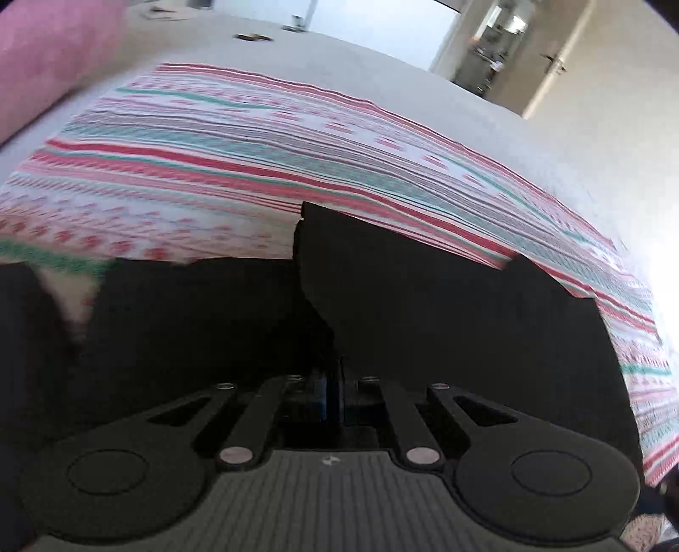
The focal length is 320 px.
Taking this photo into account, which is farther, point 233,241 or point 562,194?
point 562,194

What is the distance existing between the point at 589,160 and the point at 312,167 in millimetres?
1935

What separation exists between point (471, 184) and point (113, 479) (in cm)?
51.6

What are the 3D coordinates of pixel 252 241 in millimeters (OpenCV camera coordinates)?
(-60, -34, 231)

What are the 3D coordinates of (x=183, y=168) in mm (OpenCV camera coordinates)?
(-141, -113, 263)

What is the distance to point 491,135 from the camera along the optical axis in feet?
2.324

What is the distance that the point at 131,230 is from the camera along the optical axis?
0.205 m

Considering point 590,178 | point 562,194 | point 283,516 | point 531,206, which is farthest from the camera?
point 590,178

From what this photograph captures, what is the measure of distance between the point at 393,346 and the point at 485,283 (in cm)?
13.3

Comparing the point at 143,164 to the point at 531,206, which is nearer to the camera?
the point at 143,164

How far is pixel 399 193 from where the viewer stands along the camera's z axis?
33.9 centimetres

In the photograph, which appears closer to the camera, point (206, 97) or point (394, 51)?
point (206, 97)

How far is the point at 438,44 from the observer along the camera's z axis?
1.539m

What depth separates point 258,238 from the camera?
0.234m

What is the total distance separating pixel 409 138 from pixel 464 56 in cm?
328.0

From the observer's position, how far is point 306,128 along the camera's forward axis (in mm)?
376

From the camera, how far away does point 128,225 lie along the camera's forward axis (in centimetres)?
20.7

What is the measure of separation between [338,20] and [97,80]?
5.824 feet

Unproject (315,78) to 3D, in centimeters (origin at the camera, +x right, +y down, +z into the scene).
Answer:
(-3.4, -43.3, 55.4)

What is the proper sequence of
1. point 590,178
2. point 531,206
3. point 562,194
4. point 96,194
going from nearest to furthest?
1. point 96,194
2. point 531,206
3. point 562,194
4. point 590,178

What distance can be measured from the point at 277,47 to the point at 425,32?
57.49 inches

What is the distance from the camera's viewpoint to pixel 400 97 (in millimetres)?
638

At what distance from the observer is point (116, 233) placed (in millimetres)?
199
